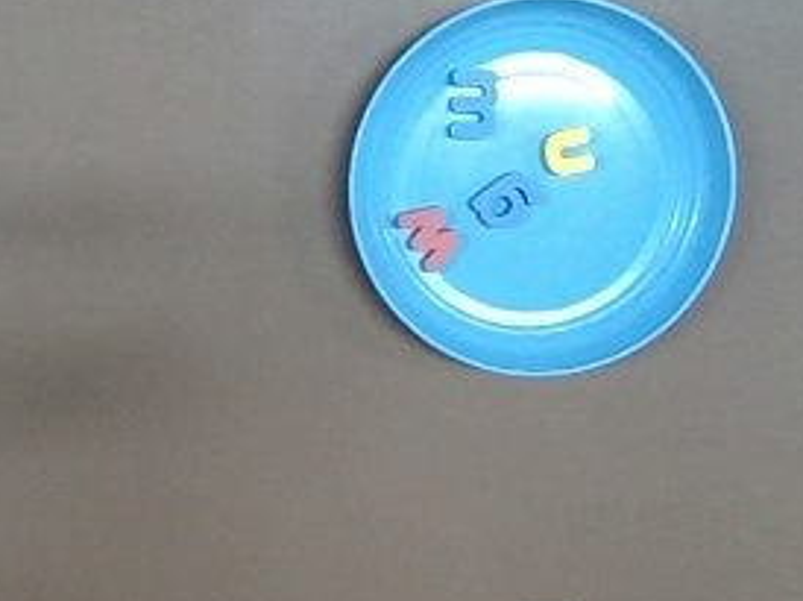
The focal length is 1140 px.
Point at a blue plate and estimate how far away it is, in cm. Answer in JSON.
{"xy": [540, 165], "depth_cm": 59.7}
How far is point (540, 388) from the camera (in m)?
0.62
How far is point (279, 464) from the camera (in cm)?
63.0
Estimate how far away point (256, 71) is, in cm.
59.8
